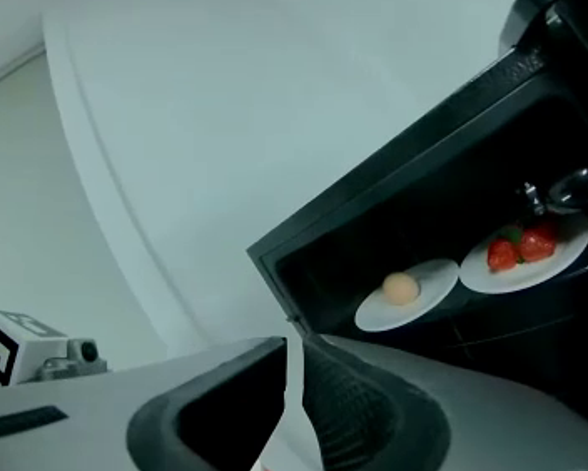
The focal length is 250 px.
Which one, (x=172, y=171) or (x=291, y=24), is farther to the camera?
(x=291, y=24)

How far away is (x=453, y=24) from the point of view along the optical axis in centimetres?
49.2

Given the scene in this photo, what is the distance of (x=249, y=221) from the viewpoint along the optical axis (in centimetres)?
73.4

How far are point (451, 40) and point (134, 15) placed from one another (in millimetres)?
1234

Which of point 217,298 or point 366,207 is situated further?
point 217,298

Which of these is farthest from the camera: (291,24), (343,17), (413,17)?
(291,24)

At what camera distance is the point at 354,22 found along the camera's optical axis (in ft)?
2.36

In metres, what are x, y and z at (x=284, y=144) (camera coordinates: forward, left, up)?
(0.801, 0.031, 0.301)

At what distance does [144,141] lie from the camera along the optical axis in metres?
0.69

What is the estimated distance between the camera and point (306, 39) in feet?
2.99

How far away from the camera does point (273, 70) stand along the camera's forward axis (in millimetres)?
842

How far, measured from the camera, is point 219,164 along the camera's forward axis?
0.74 metres

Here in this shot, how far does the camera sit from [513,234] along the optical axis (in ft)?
0.68

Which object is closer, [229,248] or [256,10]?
[229,248]

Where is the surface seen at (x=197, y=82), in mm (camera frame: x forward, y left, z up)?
(767, 343, 533)

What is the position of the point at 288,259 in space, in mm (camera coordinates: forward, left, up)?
(313, 7, -30)

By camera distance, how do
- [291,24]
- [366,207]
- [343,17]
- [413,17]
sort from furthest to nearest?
[291,24] → [343,17] → [413,17] → [366,207]

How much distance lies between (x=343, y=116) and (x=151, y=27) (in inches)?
34.66

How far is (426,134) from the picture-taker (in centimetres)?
14.9

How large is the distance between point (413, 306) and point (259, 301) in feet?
1.62

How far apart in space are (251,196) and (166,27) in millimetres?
827

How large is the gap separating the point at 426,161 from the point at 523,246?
0.15m

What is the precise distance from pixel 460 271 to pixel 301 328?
0.21 m
